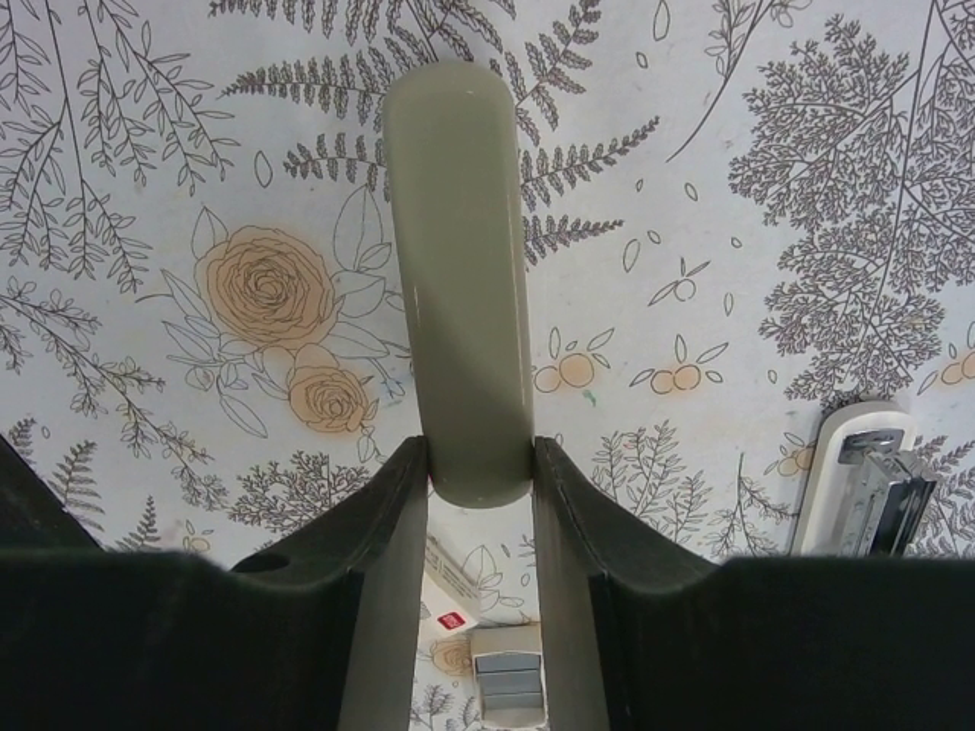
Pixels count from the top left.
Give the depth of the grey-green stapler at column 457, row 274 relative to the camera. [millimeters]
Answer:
131 mm from the camera.
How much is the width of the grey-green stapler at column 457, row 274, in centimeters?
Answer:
Just about 2.7 cm.
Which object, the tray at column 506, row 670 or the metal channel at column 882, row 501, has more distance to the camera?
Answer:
The tray is further away.
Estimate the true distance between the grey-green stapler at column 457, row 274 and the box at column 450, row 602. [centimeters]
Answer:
Around 14.3 cm, point to point.
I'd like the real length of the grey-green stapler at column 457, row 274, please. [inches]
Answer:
4.1 in, roughly.
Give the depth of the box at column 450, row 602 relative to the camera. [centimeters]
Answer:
Close to 22.4 cm.
